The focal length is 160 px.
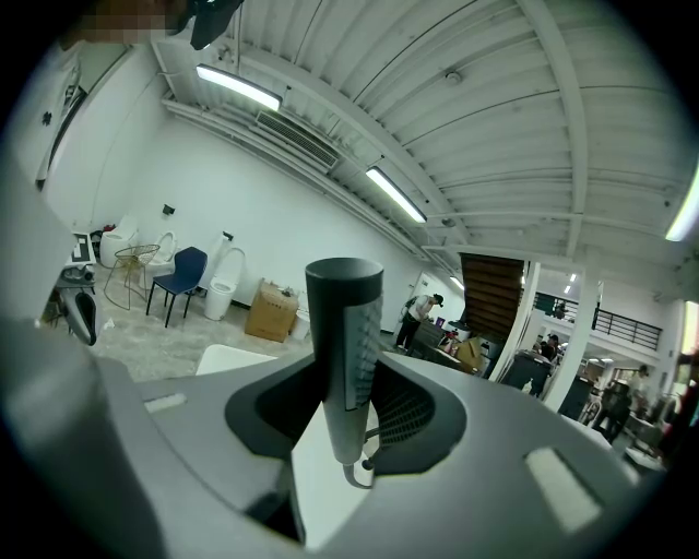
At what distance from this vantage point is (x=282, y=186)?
8.467 feet

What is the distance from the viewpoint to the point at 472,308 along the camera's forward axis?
143.81 inches

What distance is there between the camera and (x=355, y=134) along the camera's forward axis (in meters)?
1.681

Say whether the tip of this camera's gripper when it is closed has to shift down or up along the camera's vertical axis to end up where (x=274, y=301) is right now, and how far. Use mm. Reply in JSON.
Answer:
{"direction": "down", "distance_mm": 309}

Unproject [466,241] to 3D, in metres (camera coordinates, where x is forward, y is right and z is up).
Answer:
(2.581, 2.123, 0.599)

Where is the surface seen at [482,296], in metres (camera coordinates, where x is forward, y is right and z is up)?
(3.182, 3.059, -0.493)

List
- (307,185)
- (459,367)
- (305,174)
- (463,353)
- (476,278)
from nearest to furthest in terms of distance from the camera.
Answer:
(459,367) → (463,353) → (305,174) → (307,185) → (476,278)

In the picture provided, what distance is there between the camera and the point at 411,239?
3.866 metres

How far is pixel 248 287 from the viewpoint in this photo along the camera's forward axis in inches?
103.91

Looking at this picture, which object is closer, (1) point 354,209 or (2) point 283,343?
(2) point 283,343

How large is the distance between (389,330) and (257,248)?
12.632ft

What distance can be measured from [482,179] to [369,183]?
1779mm

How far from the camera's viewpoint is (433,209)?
8.038ft

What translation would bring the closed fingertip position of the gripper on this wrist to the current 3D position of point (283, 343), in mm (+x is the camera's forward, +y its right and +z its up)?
(2178, -978, -976)

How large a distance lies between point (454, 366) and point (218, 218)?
406.3 centimetres

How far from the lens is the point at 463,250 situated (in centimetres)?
280.2

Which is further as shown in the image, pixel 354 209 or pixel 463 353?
pixel 354 209

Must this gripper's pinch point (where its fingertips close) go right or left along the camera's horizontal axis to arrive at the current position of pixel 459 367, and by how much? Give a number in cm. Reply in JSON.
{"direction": "right", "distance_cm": 137.3}

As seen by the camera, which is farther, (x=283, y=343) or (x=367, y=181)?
(x=367, y=181)

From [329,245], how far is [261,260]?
4.231 feet

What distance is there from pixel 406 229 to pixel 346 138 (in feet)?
8.076

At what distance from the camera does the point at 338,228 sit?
3218mm

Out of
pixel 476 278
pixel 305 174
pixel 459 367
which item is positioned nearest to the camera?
pixel 459 367

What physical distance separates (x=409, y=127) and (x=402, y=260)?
10.476ft

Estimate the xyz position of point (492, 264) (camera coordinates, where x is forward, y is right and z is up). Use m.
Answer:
(2.737, 2.901, 0.208)

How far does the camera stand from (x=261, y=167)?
234.3 centimetres

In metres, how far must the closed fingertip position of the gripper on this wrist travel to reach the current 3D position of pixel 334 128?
2.488
